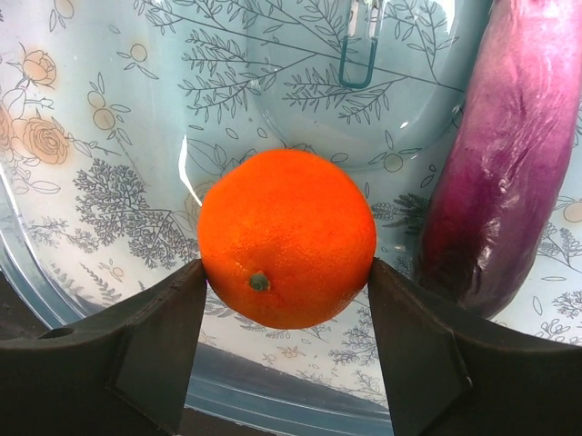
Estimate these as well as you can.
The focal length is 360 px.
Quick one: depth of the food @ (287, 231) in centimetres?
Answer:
The camera is 12.1 centimeters from the food @ (287, 231).
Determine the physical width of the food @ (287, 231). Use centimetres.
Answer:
My estimate is 6.7 centimeters.
